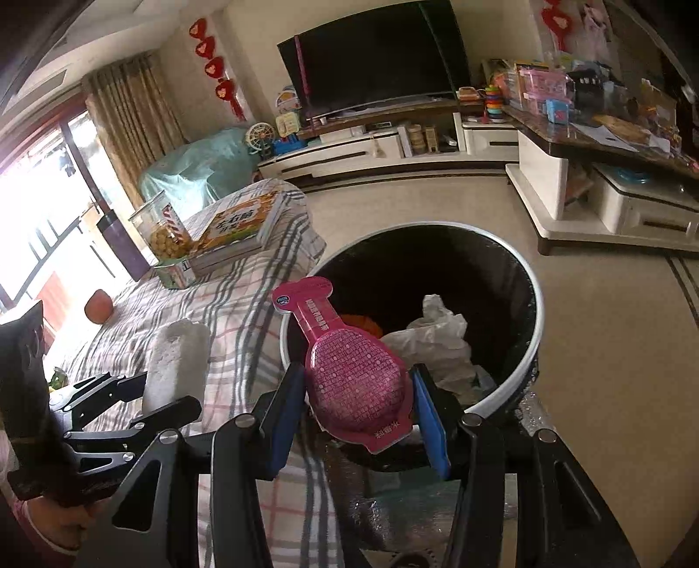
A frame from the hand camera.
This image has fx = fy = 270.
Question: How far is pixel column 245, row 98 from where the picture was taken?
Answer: 163.2cm

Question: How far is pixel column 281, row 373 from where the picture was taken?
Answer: 21.5cm

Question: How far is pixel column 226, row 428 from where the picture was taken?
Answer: 7.0cm

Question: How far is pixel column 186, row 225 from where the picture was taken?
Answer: 63.8cm

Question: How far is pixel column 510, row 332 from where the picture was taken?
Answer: 19.4cm

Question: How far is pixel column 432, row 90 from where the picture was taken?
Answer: 122.5cm

